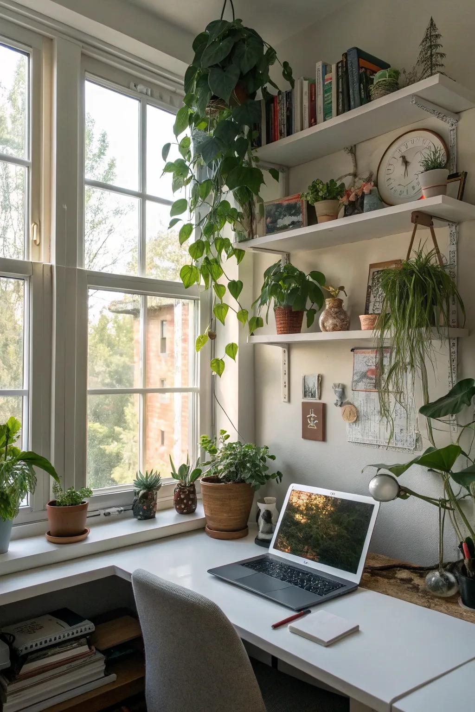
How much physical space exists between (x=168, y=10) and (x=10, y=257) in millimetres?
1134

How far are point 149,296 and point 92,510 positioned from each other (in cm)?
87

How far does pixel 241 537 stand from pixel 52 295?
1125 mm

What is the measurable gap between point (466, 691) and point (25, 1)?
233 centimetres

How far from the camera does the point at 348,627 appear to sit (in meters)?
1.33

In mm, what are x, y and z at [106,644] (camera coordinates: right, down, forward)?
(-422, 929, 1796)

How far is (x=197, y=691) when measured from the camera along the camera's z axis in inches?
50.1

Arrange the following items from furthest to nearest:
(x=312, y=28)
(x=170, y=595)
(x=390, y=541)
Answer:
(x=312, y=28) → (x=390, y=541) → (x=170, y=595)

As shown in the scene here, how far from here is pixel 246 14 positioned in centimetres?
220

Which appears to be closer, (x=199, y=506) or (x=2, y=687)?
(x=2, y=687)

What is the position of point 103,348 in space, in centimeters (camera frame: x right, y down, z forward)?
(-52, -3, 214)

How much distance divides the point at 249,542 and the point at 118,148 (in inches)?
63.1

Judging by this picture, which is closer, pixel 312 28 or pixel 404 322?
pixel 404 322

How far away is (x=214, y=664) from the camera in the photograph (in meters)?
1.23

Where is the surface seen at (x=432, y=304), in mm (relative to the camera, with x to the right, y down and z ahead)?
(559, -148, 1597)

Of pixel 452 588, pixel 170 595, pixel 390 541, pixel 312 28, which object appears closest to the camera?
pixel 170 595

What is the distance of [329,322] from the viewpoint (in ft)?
6.36

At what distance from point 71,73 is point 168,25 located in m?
0.47

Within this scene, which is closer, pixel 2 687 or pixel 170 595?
pixel 170 595

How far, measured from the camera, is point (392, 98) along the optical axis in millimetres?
1664

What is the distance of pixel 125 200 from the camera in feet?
7.34

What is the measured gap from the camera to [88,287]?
2.09 metres

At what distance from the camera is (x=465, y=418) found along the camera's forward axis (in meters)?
1.68
